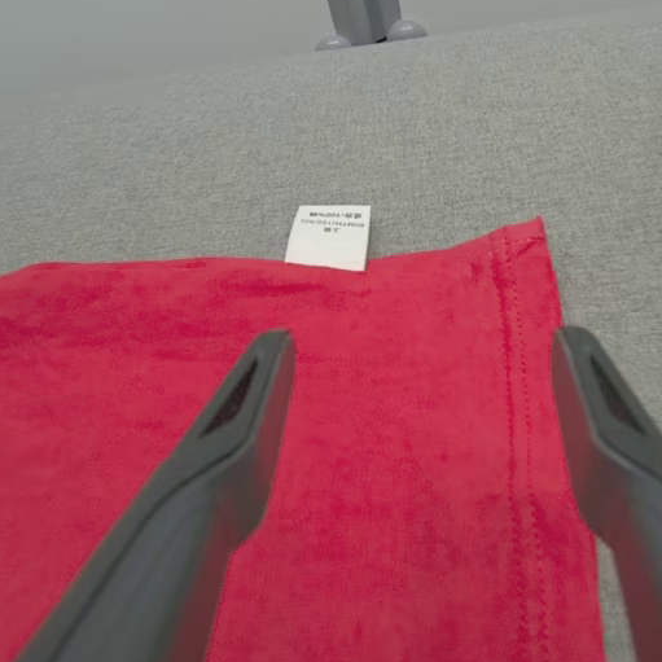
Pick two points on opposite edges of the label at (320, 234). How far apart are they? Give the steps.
Actual size ~ 2.6 cm
Opposite edges: (290, 232), (368, 239)
Size in the image = sqrt((368 - 290)**2 + (239 - 232)**2) = 78 px
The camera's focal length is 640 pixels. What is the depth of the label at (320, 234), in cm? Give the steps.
Depth = focal length * actual size / size in the image = 640 * 2.6 / 78 = 21.3 cm
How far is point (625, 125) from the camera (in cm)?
25.2
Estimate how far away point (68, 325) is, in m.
0.20
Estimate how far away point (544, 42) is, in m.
0.32
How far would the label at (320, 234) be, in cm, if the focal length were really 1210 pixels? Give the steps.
Depth = focal length * actual size / size in the image = 1210 * 2.6 / 78 = 40.3 cm
